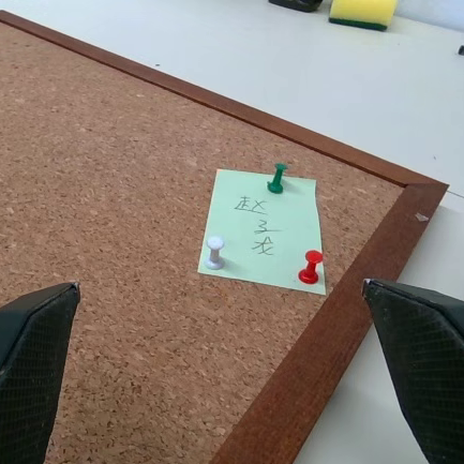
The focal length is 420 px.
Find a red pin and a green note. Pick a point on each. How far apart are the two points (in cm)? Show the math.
Red pin: at (308, 275), depth ≈ 16.4 cm
Green note: at (267, 229), depth ≈ 18.5 cm
Offset across the image ≈ 2.3 cm
Depth offset = 18.5 - 16.4 = 2.1 cm
Distance = √(offset across the image² + depth offset²) = √(2.3² + 2.1²) = 3.1 cm
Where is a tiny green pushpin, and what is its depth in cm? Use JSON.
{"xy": [274, 186], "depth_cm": 20.5}
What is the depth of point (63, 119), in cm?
24.2
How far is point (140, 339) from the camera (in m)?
0.14
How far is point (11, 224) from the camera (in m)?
0.17
